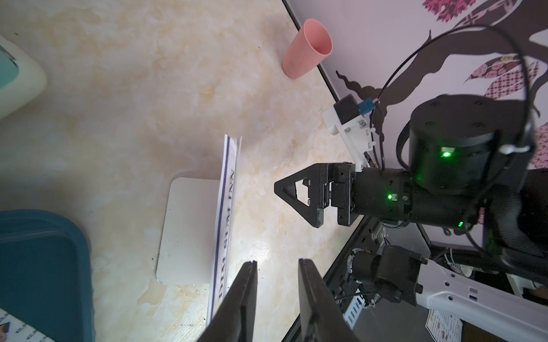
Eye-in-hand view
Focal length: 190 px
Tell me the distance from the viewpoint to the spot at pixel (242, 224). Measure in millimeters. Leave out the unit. 353
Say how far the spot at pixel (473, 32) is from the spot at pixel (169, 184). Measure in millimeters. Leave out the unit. 616
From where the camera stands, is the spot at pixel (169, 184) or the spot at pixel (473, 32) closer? spot at pixel (169, 184)
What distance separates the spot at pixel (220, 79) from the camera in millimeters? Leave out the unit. 379
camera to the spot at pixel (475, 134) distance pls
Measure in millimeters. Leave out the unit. 139
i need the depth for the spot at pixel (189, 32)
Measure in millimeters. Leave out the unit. 363
